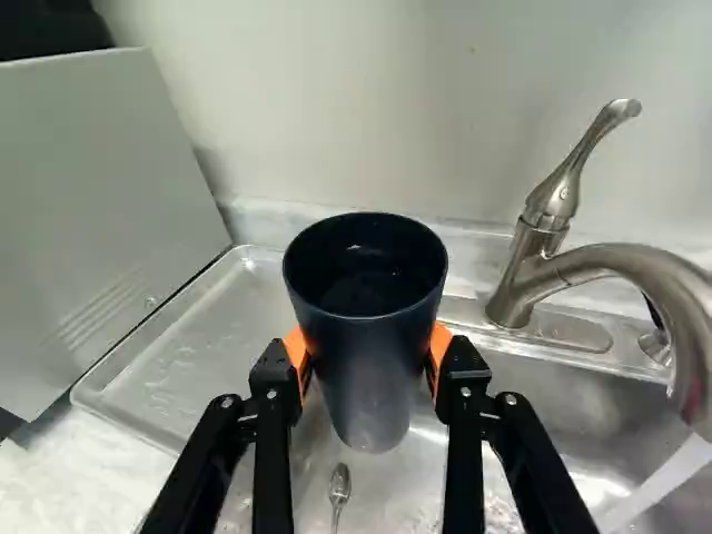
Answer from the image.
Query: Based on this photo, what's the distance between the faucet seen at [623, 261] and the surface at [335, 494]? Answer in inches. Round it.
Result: About 18 inches.
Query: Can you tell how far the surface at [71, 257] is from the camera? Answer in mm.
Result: About 280 millimetres.
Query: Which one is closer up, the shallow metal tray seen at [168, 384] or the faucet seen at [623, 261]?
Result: Should be the faucet.
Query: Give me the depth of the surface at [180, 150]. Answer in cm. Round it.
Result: I'd say 38 centimetres.
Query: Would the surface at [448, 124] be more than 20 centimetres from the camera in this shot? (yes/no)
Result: Yes.
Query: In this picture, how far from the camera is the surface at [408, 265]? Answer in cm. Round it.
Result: Somewhere near 14 centimetres.
